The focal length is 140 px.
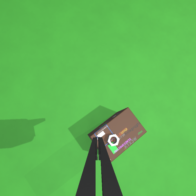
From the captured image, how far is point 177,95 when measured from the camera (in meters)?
0.334

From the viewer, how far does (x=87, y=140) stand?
0.288m

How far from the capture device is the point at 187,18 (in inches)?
15.20

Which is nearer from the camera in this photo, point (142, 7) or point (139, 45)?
point (139, 45)

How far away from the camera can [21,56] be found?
306mm

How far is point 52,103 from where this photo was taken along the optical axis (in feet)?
0.965

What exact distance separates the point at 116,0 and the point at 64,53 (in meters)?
0.201

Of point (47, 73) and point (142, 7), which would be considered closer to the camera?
point (47, 73)

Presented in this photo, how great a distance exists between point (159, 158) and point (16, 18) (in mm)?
439

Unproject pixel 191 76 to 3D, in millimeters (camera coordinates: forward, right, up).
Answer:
(350, 230, 53)

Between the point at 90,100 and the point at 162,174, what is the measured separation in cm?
21.2

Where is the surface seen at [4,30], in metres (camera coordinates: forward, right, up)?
(0.314, -0.205, 0.150)

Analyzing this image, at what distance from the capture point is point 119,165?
28.5cm

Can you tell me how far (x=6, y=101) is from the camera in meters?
0.284

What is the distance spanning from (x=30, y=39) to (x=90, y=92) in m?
0.179

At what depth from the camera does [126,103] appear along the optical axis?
12.35 inches

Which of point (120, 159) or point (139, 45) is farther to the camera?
point (139, 45)

